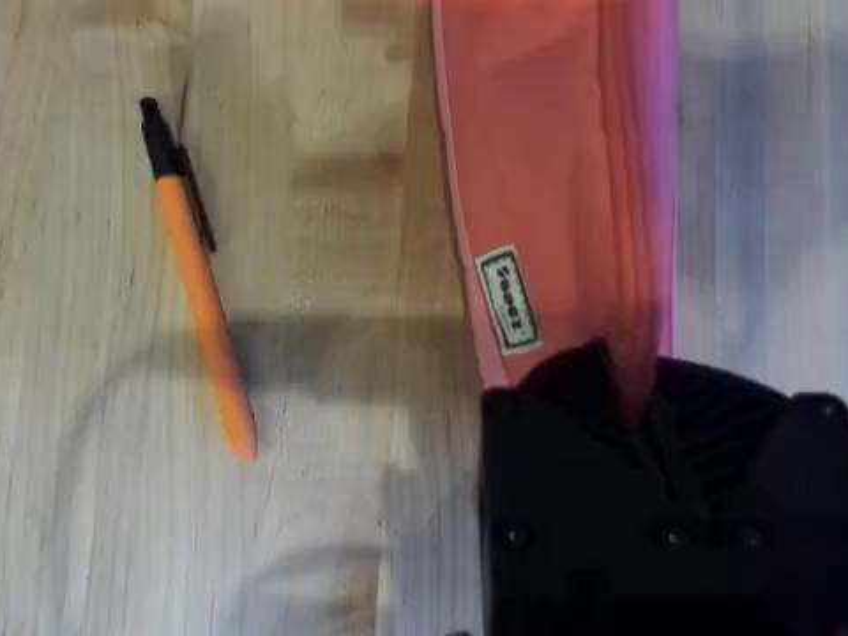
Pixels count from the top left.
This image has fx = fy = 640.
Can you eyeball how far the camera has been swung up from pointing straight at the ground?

8°

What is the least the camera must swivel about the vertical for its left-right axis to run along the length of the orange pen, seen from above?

73°

